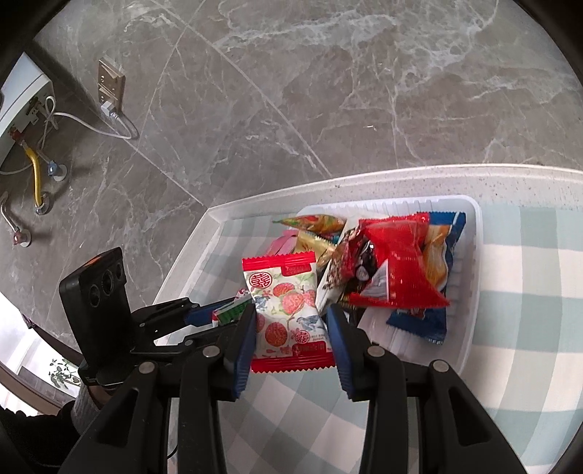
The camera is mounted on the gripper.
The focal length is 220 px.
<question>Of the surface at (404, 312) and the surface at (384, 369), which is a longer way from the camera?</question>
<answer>That's the surface at (404, 312).</answer>
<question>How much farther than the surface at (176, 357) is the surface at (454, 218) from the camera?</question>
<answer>The surface at (454, 218) is farther by 5.1 centimeters.</answer>
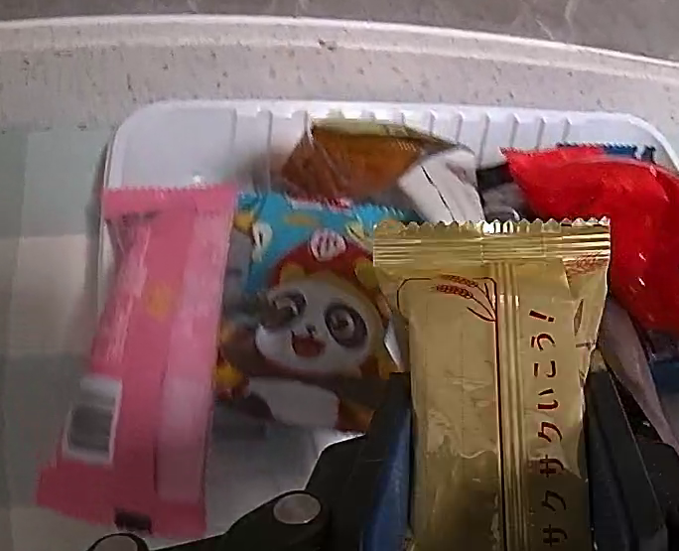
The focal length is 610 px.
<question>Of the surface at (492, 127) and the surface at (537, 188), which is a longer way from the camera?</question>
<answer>That's the surface at (492, 127).</answer>
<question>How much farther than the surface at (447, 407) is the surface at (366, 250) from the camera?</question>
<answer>The surface at (366, 250) is farther by 9.2 centimeters.</answer>
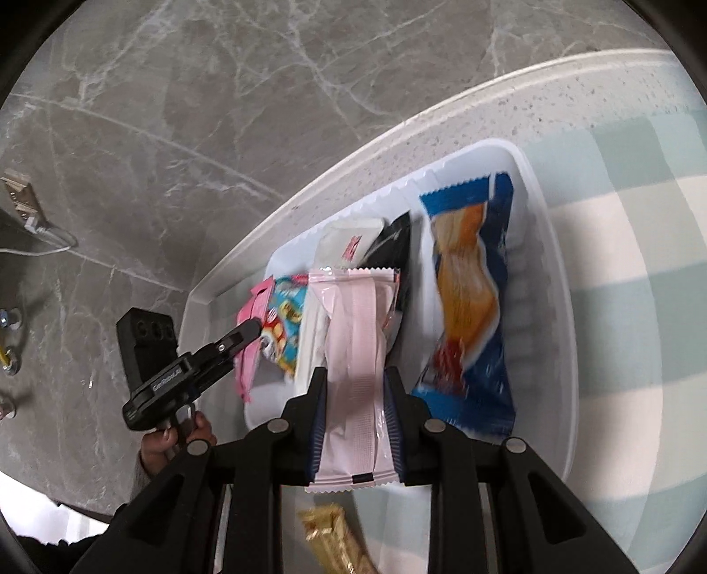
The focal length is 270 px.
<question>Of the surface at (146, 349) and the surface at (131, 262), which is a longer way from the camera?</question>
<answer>That's the surface at (131, 262).</answer>
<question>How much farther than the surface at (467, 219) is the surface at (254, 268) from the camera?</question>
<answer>The surface at (254, 268) is farther by 24.7 centimeters.</answer>
